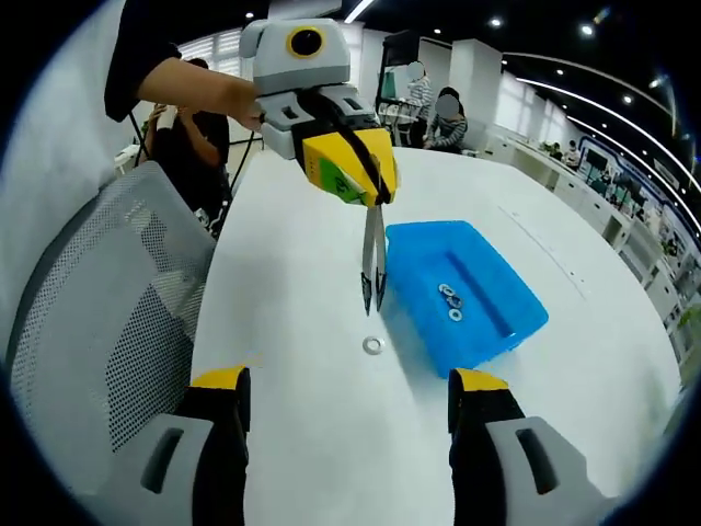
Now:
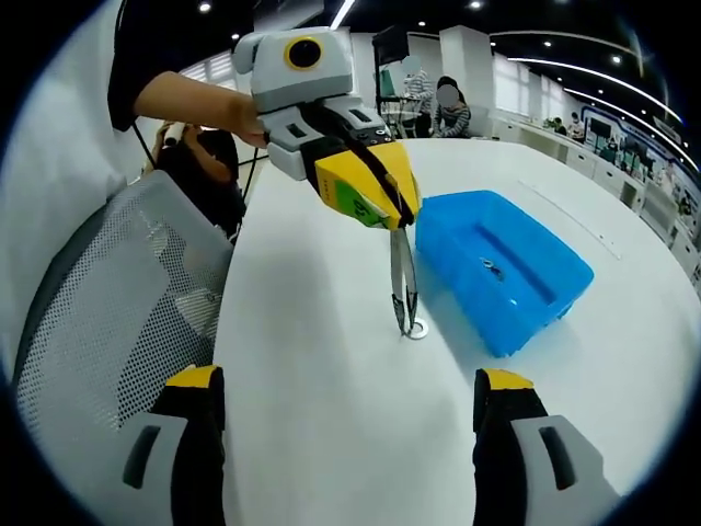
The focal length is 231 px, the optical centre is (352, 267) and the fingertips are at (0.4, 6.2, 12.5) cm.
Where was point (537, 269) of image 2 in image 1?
[496, 302]
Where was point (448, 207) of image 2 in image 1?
[418, 235]
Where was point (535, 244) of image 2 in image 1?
[497, 279]
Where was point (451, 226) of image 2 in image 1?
[419, 253]
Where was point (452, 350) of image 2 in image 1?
[404, 368]
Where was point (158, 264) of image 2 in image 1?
[145, 256]
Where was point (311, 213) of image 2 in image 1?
[292, 214]
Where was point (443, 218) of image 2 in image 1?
[411, 246]
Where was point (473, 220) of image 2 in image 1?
[443, 248]
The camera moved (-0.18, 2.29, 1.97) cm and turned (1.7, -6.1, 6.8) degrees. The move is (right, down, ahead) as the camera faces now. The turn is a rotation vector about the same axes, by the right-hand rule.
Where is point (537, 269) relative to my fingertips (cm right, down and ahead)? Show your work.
In image 1: (496, 302)
Lens distortion: too large to triangulate
Depth: about 18.5 cm
Right of the camera: about 19.3 cm
Down from the camera: about 0.2 cm
From the fingertips = (right, down, depth) - fingertips = (19.3, 0.2, 18.5) - (0.4, 6.2, 12.5) = (18.9, -6.0, 6.0) cm
Is that point where the fingertips would close? no
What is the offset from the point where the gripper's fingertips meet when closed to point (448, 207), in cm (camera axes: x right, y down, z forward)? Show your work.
In image 1: (418, 235)
Lens distortion: too large to triangulate
Depth: about 23.1 cm
Right of the camera: about 10.5 cm
Down from the camera: about -6.5 cm
From the fingertips = (right, down, depth) - fingertips = (10.5, -6.5, 23.1) - (0.4, 6.2, 12.5) = (10.1, -12.7, 10.6) cm
Is that point where the fingertips would close? no
